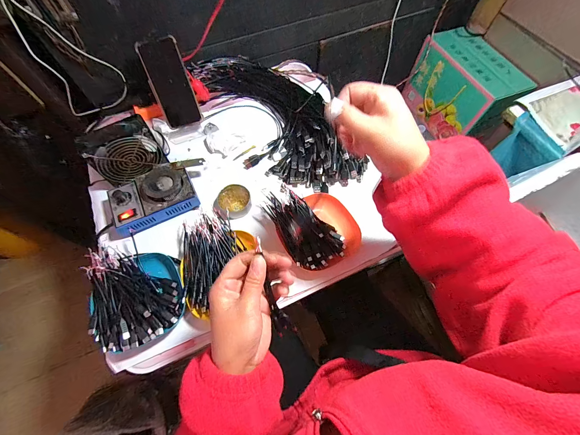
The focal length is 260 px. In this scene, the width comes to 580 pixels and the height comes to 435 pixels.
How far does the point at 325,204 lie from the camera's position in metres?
0.507

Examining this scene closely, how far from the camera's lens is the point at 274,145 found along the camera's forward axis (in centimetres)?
58.4

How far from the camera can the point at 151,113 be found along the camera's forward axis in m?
0.631

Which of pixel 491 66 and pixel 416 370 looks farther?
pixel 491 66

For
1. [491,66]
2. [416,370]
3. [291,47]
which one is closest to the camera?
[416,370]

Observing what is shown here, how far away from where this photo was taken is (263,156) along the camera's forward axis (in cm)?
57.6

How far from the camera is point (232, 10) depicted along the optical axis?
0.601 meters

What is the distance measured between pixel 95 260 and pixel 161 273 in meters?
0.101

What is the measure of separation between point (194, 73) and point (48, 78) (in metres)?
0.292

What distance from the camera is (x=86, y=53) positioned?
516mm

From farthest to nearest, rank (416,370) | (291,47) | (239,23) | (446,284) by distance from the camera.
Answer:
(291,47) > (239,23) > (446,284) > (416,370)

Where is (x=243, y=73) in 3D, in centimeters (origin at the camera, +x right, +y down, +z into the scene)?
(-12.0, -36.8, 66.5)

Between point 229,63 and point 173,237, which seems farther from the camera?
point 229,63

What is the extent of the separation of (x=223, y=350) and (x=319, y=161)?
0.387 meters

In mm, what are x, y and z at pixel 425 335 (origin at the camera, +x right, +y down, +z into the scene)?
(258, 226, 497)

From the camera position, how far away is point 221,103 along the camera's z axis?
0.653 meters

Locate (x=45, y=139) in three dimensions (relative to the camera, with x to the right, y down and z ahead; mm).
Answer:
(-565, -179, 602)

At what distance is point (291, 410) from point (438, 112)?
99.4 cm

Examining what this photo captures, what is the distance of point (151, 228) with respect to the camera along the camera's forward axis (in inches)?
18.82

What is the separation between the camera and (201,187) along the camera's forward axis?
542mm

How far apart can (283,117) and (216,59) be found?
22.9 cm

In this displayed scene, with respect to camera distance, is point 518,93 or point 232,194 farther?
point 518,93

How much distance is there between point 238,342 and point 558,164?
2.176 ft
